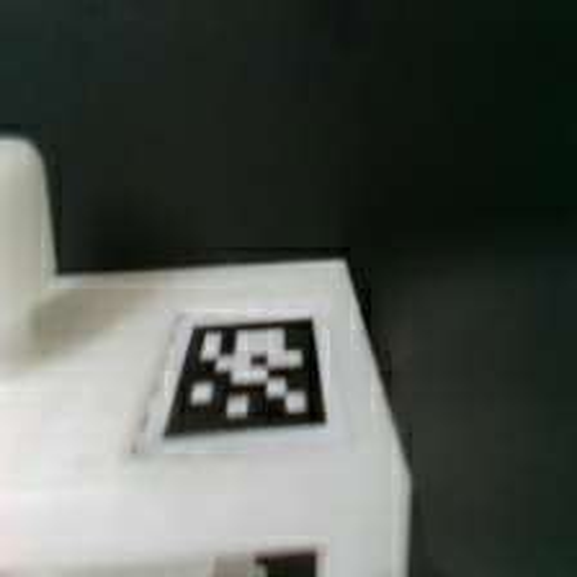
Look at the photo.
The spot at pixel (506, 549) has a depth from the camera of 10.3 centimetres.
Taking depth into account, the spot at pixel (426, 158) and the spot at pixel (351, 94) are 1.7 centimetres apart.
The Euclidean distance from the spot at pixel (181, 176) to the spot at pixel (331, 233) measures 3.1 centimetres.
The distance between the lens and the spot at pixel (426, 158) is 8.2 centimetres.
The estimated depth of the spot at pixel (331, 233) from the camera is 8.5 centimetres.
